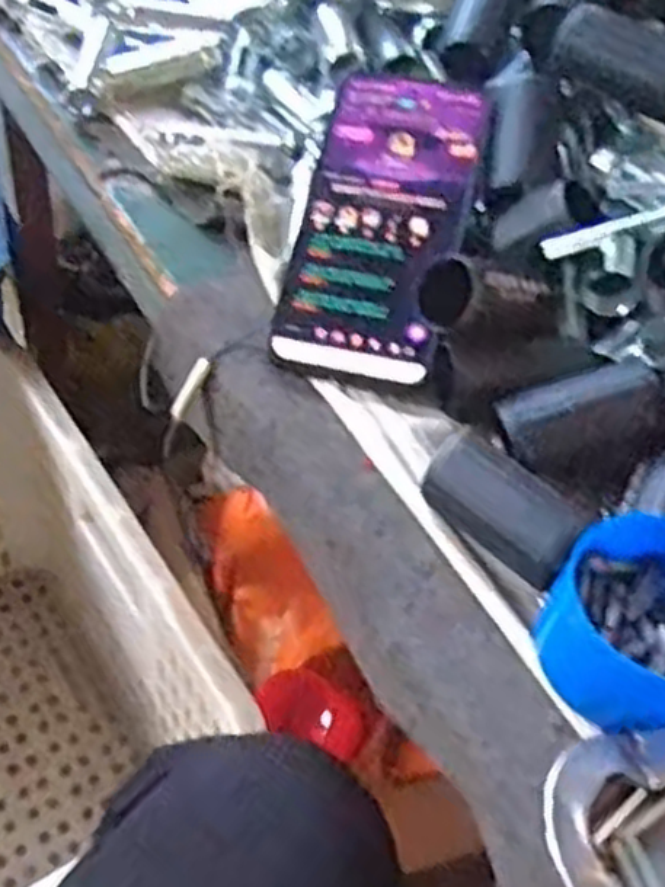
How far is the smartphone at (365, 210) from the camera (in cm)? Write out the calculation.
Opposite edges: (422, 80), (345, 376)
Real span across the line of sight ≈ 14.4 cm
Apparent span = √((422 - 345)² + (376 - 80)²) = 306 px
Focal length ≈ 1010 px
Distance from the camera = focal length · real span / apparent span = 1010 · 14.4 / 306 = 47.5 cm
